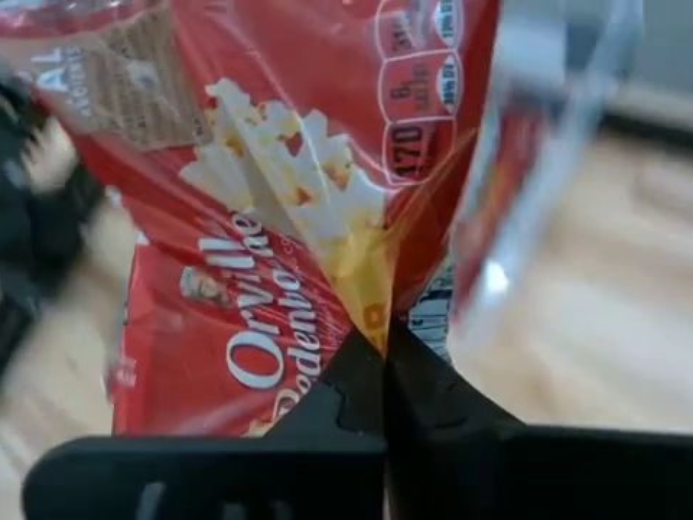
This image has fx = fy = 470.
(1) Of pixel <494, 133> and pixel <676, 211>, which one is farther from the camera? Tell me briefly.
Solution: Pixel <494, 133> is the more distant one.
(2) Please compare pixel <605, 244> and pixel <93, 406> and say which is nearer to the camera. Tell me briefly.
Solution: Pixel <605, 244> is closest.
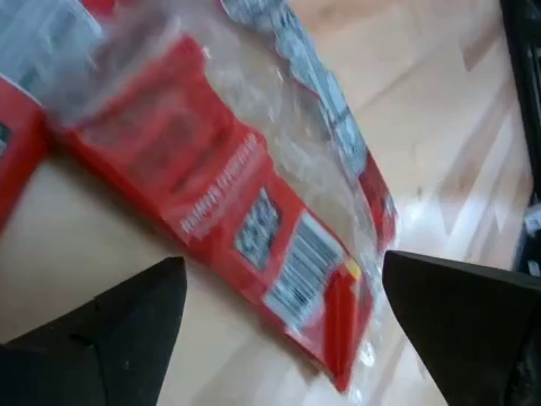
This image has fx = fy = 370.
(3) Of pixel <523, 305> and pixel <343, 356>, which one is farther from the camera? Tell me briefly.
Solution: Pixel <343, 356> is the more distant one.
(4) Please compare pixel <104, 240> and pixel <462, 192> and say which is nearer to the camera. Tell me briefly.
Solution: Pixel <104, 240> is closest.
